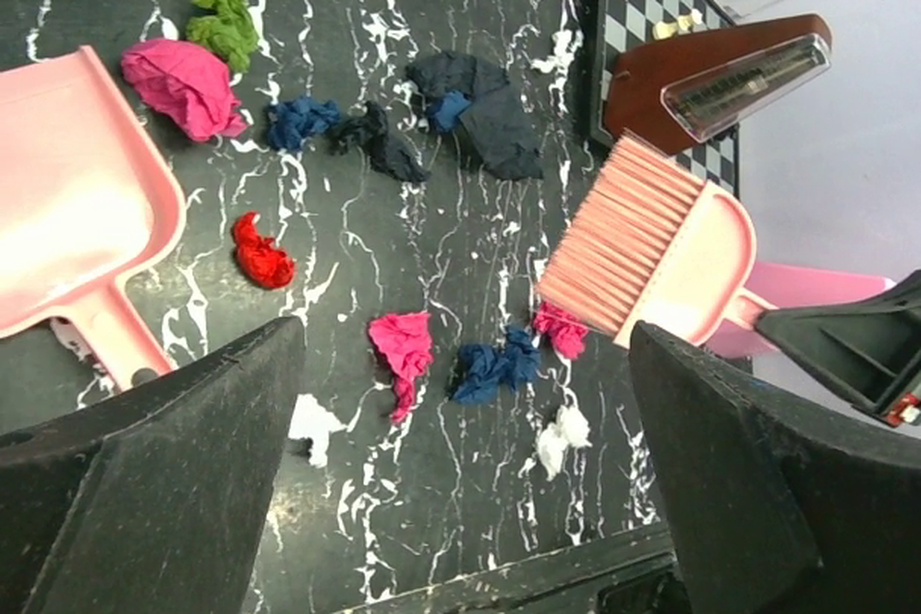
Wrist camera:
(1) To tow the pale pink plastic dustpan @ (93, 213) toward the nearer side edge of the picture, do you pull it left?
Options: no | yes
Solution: yes
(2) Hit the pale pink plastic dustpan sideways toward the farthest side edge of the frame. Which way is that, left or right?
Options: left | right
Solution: right
